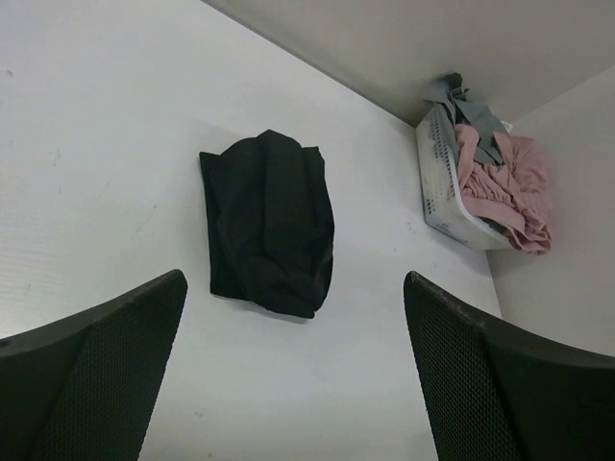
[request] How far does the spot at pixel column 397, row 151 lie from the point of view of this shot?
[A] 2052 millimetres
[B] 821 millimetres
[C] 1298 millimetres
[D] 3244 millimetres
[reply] [B] 821 millimetres
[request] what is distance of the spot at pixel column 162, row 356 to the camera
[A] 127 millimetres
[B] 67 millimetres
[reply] [A] 127 millimetres
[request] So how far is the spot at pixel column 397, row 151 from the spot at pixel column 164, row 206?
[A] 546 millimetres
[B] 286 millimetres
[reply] [A] 546 millimetres
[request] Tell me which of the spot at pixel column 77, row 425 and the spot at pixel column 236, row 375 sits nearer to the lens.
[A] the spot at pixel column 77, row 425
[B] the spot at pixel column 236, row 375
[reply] [A] the spot at pixel column 77, row 425
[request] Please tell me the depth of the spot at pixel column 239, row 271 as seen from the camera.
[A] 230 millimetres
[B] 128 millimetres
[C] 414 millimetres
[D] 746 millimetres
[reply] [C] 414 millimetres
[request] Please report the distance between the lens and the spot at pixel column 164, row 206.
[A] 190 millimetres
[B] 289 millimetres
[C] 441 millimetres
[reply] [C] 441 millimetres
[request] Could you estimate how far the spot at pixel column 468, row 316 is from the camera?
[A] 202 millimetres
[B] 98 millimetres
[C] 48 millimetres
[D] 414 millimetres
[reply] [B] 98 millimetres
